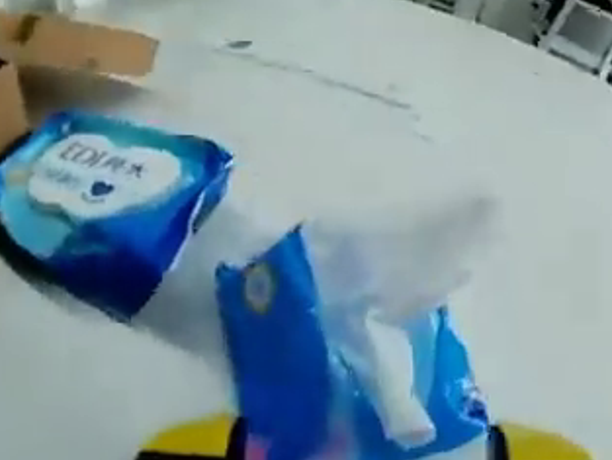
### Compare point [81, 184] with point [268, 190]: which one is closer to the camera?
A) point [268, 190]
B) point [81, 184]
B

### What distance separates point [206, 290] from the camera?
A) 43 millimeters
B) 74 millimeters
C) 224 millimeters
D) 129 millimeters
C

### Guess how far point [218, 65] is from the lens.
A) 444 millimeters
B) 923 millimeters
A

